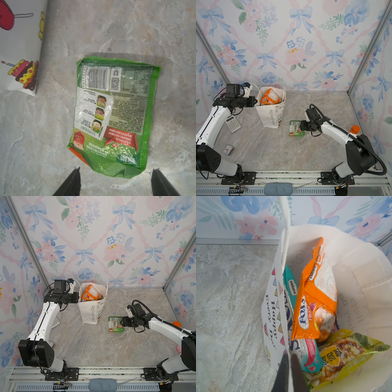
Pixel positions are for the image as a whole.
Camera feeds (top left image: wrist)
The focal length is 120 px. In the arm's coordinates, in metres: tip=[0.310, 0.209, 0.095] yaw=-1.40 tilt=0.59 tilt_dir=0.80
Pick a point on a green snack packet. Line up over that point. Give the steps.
Green snack packet: pixel (113, 117)
Going straight down, the gripper lands at: (134, 147)
Gap right in the picture ≈ -0.030 m
Gap up in the picture ≈ 0.035 m
Picture right, in the arm's axes = (cos(yaw), sin(yaw)) = (cos(-1.40), sin(-1.40)) = (0.170, -0.985)
Picture up, in the arm's axes = (-sin(yaw), cos(yaw)) = (0.985, 0.170)
Move = gap right × picture right + gap up × picture up = -0.030 × (0.170, -0.985) + 0.035 × (0.985, 0.170) = (0.029, 0.036) m
Goal = tip + move = (0.310, 0.209) + (0.029, 0.036) = (0.339, 0.245) m
Distance to move = √(0.029² + 0.036²) = 0.046 m
Already lined up (within 0.02 m)? 0.046 ≥ 0.02, so no
